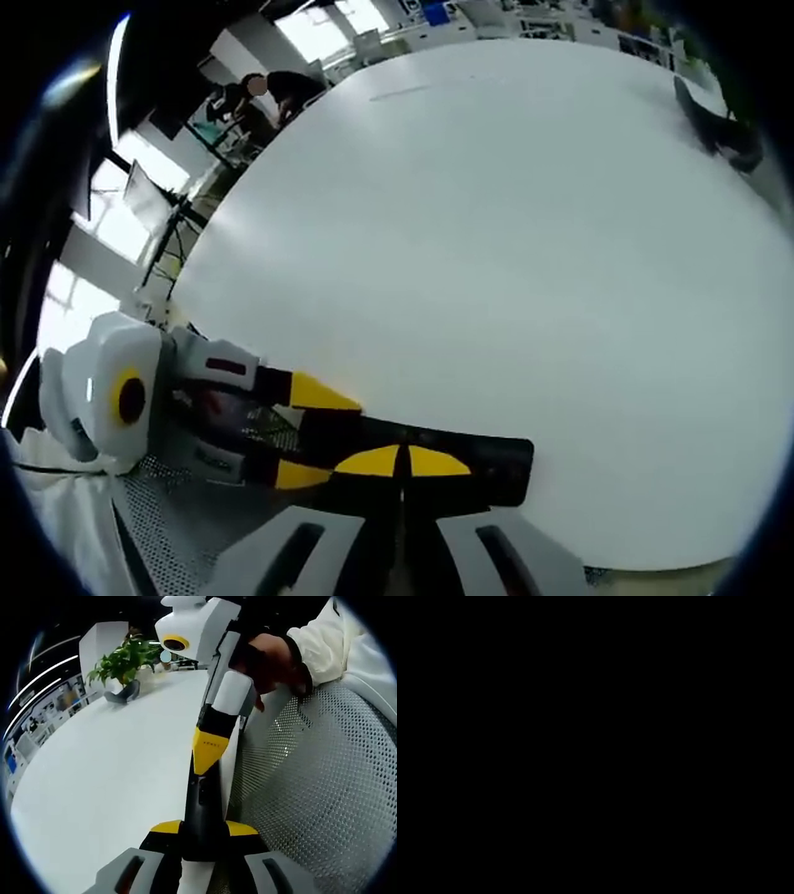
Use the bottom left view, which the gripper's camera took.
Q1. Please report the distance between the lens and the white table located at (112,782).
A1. I'd say 16.0 centimeters.

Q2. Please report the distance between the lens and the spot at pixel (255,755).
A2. I'd say 16.8 centimeters.

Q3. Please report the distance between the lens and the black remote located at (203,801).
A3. I'd say 11.7 centimeters.

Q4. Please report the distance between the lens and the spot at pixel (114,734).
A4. I'd say 26.3 centimeters.

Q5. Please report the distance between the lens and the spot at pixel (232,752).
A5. I'd say 20.3 centimeters.

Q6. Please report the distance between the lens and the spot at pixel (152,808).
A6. I'd say 13.5 centimeters.

